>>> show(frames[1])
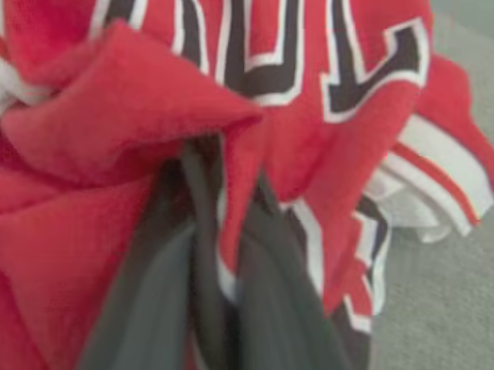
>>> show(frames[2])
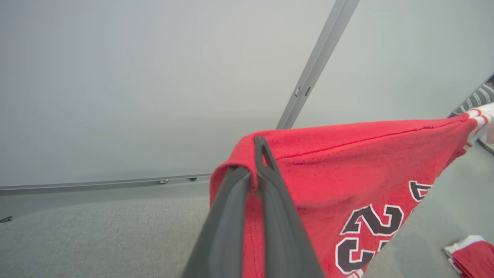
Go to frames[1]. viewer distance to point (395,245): 18 cm.
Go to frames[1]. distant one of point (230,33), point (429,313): Point (429,313).
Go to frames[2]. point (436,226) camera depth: 47 cm.
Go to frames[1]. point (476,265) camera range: 19 cm.
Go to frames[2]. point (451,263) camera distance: 39 cm.
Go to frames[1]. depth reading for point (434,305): 17 cm.
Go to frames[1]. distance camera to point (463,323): 17 cm.
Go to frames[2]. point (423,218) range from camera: 48 cm.
